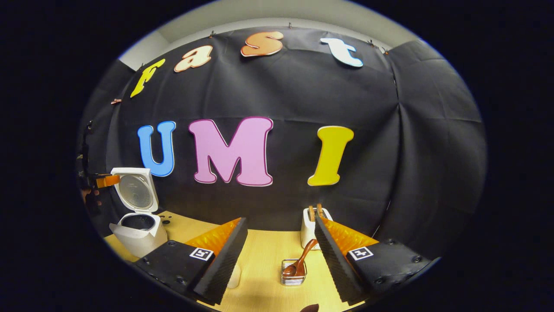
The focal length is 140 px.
I'd like the distance from the camera to the spot at pixel (257, 262). [m] A rough figure will do.
Answer:
Roughly 0.42 meters
For this image, determine the depth of the toaster at pixel (307, 227). [m] A rough figure will do.
Answer:
Roughly 0.49 meters
Estimate depth: the spot at pixel (236, 106). [m] A rough figure will do.
Answer:
Roughly 0.51 meters
What is the distance between the camera and the spot at pixel (246, 144)? [m] A rough figure will do.
Answer:
Roughly 0.54 meters
Can you tell if the spot at pixel (366, 151) is more than 0.2 meters away from the camera?
Answer:
Yep
Estimate the camera's range to the spot at pixel (339, 175). [m] A rough figure will do.
Answer:
Roughly 0.60 meters
What's the distance to the spot at pixel (159, 146) from the camera position? [m] A rough figure will do.
Answer:
Roughly 0.49 meters
